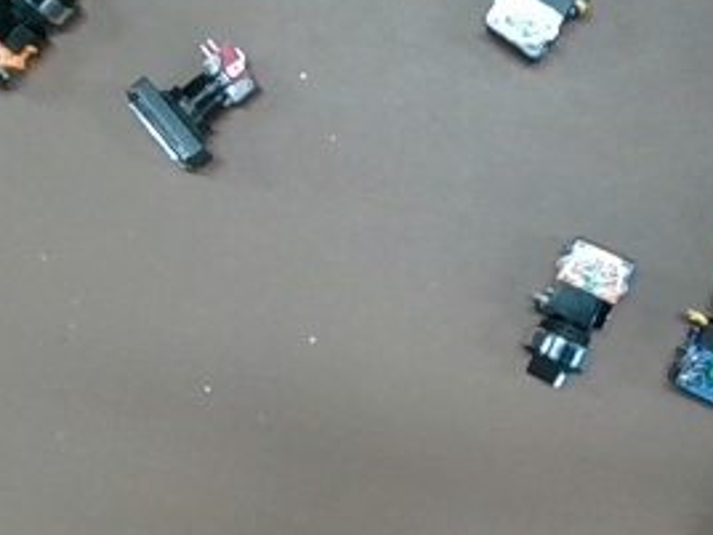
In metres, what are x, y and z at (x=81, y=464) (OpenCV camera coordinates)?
(-0.163, 0.117, 0.605)

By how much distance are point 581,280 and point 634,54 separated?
125mm

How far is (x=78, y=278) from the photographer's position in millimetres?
600

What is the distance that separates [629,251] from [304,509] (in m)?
0.234

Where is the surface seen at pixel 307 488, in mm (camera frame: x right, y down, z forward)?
(-28, 128, 589)

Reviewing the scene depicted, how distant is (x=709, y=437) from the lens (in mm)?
561

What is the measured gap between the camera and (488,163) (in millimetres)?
570

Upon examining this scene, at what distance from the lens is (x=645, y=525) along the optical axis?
567 mm

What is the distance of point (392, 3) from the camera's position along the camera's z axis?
1.881 feet

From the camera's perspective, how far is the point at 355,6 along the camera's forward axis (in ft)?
1.889

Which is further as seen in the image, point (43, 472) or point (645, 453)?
point (43, 472)

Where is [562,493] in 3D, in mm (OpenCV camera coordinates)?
(116, 128, 572)

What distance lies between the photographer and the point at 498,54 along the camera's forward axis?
0.568 meters

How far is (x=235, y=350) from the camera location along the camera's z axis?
0.591 m

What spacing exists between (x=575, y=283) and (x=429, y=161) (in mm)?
105

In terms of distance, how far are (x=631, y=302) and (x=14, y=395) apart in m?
0.361

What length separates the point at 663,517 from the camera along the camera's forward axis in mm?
566

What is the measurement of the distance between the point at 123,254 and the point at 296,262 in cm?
10.1

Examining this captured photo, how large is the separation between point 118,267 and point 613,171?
0.283 m

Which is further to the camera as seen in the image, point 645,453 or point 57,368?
point 57,368
